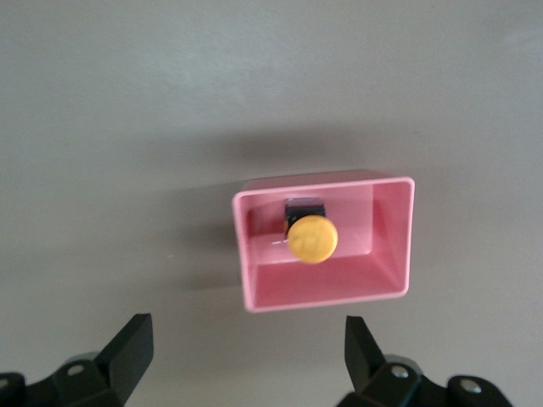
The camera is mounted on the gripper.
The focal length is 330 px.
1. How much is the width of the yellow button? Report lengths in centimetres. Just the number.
3.8
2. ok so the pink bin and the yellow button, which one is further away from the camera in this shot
pink bin
